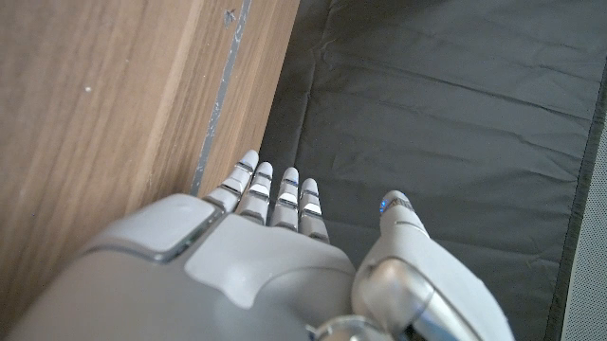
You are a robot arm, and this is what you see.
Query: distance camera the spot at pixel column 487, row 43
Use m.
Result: It's roughly 0.547 meters from the lens.
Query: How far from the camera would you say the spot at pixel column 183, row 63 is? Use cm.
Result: That's 16.2 centimeters.
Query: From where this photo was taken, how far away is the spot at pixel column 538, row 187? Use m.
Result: Looks like 0.552 meters.
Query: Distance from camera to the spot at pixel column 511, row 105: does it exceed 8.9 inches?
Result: Yes.
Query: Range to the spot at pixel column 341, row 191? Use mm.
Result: Depth: 515 millimeters.
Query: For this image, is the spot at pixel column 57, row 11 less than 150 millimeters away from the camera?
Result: Yes.
